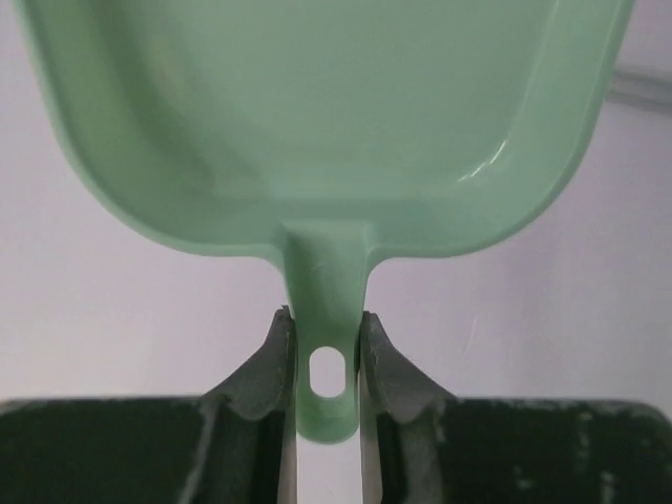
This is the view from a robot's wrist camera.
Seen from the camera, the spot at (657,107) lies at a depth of 20 inches.
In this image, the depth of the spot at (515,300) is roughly 17 inches.
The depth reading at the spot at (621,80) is 20 inches.
